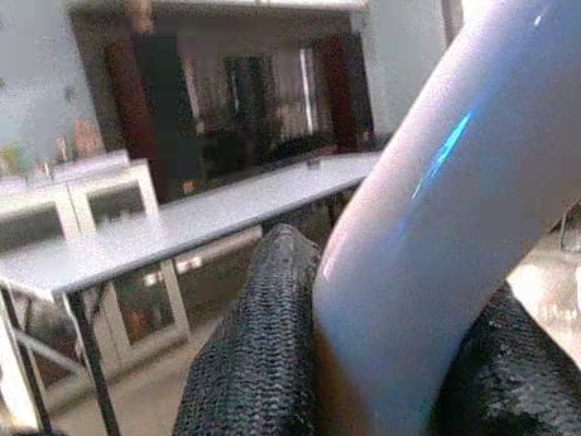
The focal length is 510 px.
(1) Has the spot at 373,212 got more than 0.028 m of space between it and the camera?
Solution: Yes
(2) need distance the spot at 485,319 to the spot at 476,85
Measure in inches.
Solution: approx 1.2 in
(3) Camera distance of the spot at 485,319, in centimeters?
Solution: Maybe 6.7 cm.
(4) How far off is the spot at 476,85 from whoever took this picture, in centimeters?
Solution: 6.2 cm from the camera.
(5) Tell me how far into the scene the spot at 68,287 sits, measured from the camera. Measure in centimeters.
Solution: That's 103.4 cm.
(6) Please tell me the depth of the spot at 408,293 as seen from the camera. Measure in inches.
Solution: The camera is 2.5 in from the spot at 408,293.
